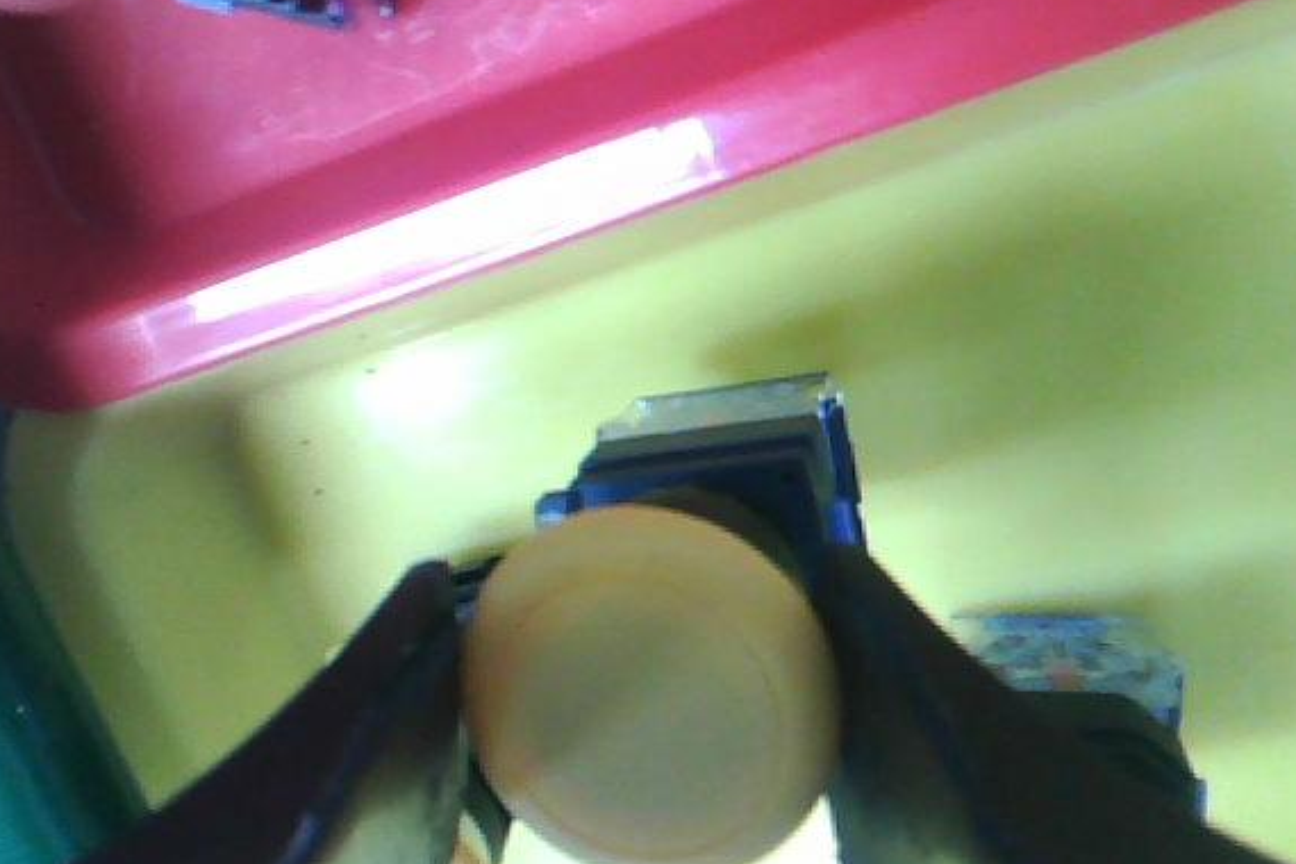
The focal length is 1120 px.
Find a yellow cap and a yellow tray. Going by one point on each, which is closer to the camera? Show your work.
Yellow cap: at (651, 680), depth ≈ 9.9 cm
Yellow tray: at (1076, 289), depth ≈ 18.3 cm
Comparison: 9.9 < 18.3
Closer to the camera: yellow cap
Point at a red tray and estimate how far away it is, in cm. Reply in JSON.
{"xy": [162, 187], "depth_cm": 20.1}
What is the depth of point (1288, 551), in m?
0.188
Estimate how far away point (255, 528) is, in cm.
21.6
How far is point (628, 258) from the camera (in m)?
0.188
